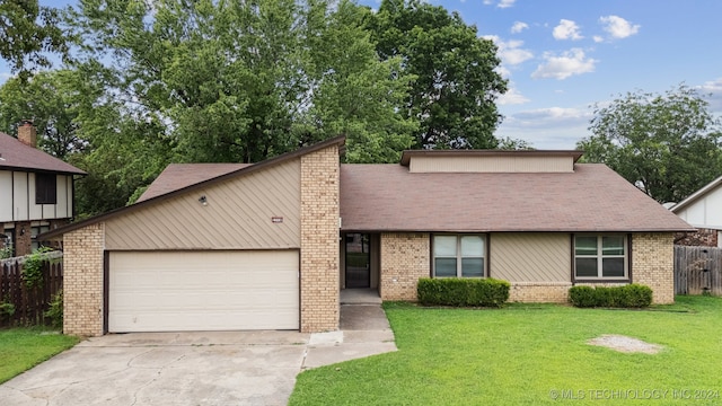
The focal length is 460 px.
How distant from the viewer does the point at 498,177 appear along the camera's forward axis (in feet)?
55.7

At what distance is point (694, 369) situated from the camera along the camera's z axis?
25.1ft

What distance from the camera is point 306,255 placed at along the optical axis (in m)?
10.6

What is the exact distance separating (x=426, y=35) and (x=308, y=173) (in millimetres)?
24042

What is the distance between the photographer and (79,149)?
135 ft

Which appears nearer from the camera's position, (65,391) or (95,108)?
(65,391)

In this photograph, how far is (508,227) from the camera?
13891 millimetres

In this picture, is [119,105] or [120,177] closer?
[119,105]

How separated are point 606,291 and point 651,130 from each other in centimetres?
2431

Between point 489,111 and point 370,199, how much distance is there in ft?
68.1

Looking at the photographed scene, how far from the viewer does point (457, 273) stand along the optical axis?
14.4 metres

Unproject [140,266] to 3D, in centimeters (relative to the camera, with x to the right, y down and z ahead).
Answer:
(-504, 146, 1058)

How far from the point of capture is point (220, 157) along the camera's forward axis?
23359 mm

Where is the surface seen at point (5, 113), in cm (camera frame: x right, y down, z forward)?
(-2821, -711, 3672)

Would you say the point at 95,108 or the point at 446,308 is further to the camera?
the point at 95,108

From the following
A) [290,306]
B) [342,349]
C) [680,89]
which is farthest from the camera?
[680,89]

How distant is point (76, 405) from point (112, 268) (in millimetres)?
4471

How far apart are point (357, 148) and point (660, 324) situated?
45.5ft

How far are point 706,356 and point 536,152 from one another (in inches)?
391

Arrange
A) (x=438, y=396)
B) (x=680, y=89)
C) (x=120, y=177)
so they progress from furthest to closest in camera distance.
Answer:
(x=680, y=89)
(x=120, y=177)
(x=438, y=396)

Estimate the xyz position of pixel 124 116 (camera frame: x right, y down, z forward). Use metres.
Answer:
(-11.99, -4.38, 23.50)

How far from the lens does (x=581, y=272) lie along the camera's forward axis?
14.3m

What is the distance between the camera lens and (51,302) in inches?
432
